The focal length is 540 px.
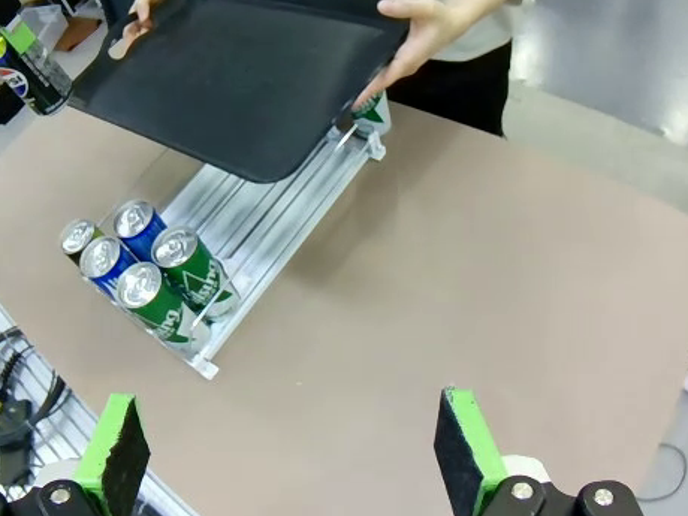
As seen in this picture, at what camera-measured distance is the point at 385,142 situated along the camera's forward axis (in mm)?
742

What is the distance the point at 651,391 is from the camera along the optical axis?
50.0cm

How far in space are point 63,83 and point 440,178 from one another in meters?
0.465

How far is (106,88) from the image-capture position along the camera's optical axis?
0.643 meters

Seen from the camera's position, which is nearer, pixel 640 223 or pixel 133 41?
pixel 640 223

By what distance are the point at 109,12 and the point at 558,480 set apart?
107.56 inches

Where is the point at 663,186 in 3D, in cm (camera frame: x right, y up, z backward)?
(109.3, 23.0, -162.7)

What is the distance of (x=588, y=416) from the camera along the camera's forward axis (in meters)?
0.503

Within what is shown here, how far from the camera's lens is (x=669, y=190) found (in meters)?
1.614

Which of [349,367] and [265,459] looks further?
[349,367]

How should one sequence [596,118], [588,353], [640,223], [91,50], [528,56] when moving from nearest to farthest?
[588,353] < [640,223] < [596,118] < [528,56] < [91,50]

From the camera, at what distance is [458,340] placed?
1.891 ft

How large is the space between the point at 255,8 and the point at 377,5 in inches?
7.42

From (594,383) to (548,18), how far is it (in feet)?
7.019

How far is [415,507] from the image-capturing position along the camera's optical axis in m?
0.493

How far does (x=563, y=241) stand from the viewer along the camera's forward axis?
2.001 ft

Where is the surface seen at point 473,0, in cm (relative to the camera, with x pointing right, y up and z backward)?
(15.5, 29.5, -57.1)
